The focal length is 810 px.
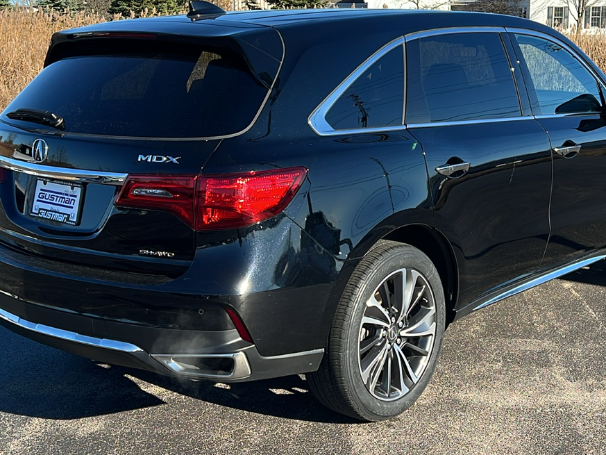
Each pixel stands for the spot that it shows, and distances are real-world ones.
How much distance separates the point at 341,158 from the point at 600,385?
70.8 inches

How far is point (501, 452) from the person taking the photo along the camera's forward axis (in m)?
3.27

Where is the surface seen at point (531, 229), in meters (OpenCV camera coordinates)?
(1.18, 0.01, 4.17)

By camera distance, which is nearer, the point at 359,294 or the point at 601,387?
the point at 359,294

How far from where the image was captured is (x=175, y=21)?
11.8ft

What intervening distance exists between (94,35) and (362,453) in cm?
211

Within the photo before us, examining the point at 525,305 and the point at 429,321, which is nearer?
the point at 429,321

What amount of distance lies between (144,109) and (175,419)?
54.5 inches

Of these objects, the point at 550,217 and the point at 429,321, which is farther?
the point at 550,217

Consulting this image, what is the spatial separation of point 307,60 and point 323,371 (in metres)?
1.24

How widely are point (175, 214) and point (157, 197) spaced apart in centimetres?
9

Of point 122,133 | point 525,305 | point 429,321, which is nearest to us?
point 122,133

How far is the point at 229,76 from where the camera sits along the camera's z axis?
3.11m

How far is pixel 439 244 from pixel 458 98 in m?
0.72

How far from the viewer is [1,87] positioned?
1458cm

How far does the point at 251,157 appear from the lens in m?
2.90

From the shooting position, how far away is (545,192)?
4.22m

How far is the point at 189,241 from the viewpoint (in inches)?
115

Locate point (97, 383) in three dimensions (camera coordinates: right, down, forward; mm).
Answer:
(-992, 754, 4002)

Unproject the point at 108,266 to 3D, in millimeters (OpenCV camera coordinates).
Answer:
(-722, 144, 3066)

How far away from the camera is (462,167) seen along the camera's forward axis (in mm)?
3653

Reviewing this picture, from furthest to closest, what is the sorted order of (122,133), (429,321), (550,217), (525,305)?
(525,305)
(550,217)
(429,321)
(122,133)

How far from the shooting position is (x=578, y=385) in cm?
388
